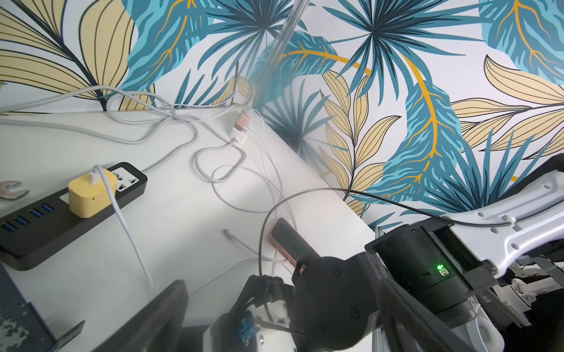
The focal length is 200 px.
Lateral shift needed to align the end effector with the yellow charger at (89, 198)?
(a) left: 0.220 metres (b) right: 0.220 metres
a
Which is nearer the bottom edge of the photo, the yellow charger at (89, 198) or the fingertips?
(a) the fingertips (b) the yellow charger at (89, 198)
a
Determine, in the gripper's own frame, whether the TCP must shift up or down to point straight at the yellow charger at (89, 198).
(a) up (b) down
b
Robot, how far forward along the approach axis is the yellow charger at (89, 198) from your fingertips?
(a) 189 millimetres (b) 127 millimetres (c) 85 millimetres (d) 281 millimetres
b
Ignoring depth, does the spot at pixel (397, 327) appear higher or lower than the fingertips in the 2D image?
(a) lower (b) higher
a
